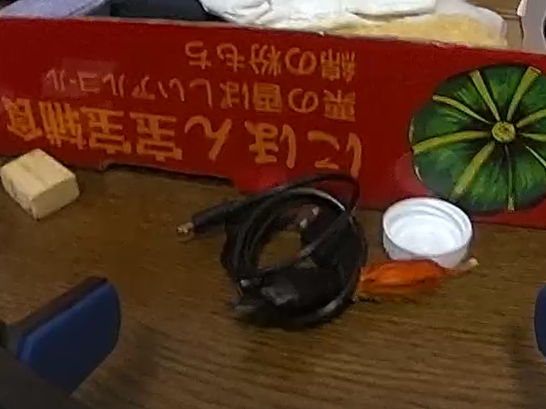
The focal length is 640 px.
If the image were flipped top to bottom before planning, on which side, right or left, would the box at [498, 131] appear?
Right.
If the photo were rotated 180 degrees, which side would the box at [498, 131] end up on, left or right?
Left.
